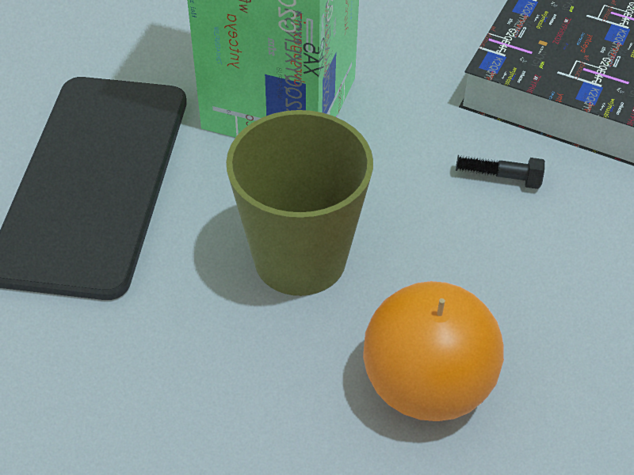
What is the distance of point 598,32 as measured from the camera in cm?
62.2

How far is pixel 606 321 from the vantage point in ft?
1.71

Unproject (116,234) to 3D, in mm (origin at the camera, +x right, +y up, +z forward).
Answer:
(-108, 1, 544)

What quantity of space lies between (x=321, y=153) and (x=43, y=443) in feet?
0.65

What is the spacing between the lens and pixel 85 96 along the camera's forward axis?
612 millimetres

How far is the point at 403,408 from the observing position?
0.46m

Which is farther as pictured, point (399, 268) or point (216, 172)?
point (216, 172)

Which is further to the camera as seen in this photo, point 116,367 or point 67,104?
point 67,104

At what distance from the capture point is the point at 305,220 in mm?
466

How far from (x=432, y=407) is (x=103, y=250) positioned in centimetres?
19.9

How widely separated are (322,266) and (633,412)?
0.17 m

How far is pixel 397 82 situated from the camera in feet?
2.08

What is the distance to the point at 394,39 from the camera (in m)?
0.66

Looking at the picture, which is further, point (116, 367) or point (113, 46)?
point (113, 46)

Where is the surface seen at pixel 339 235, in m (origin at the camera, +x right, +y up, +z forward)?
(0.011, 0.001, 0.490)

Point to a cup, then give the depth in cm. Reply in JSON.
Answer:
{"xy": [299, 180], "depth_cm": 53.5}

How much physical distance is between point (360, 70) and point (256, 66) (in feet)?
0.36

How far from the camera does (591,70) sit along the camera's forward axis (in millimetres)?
600

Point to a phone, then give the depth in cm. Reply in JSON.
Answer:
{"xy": [90, 188], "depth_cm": 56.4}
